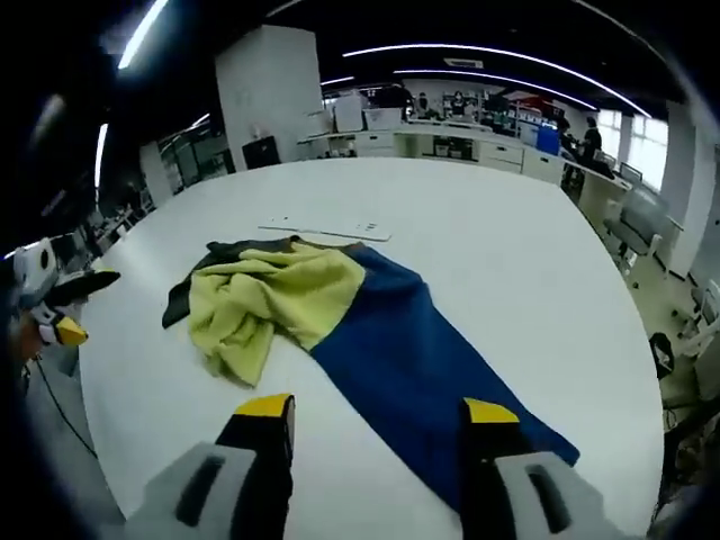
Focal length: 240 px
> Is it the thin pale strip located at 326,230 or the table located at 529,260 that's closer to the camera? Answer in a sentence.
Comparing the thin pale strip located at 326,230 with the table located at 529,260, the nearer to the camera is the table.
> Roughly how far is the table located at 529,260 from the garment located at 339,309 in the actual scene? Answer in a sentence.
The distance separating the table located at 529,260 and the garment located at 339,309 is roughly 0.292 m.
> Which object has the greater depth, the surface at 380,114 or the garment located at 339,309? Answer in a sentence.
Between the surface at 380,114 and the garment located at 339,309, the more distant from the lens is the surface at 380,114.
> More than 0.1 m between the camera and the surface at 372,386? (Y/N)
Y
